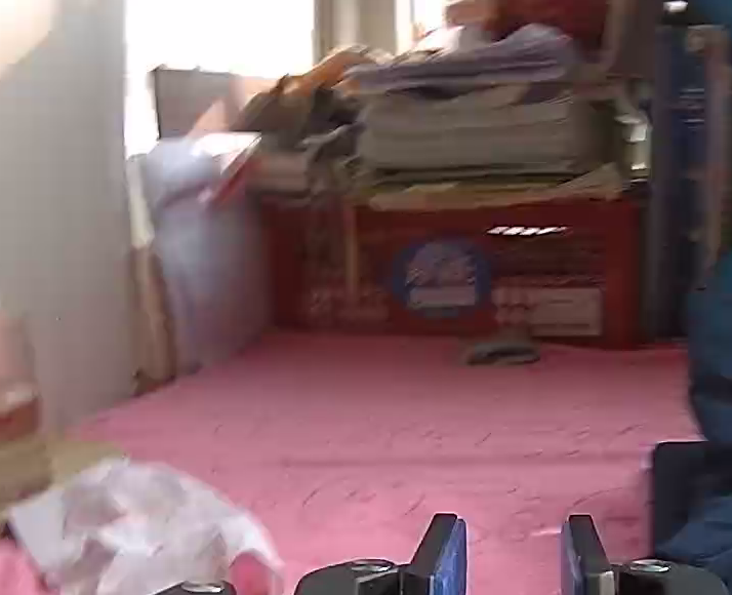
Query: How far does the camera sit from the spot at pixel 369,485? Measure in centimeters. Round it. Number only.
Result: 40
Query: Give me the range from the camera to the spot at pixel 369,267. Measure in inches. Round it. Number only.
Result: 29
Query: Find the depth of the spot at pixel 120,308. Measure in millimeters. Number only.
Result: 619
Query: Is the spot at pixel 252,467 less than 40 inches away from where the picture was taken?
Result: Yes.
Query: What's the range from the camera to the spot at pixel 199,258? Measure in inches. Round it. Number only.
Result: 27
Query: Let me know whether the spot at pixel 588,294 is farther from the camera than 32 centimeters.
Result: Yes.
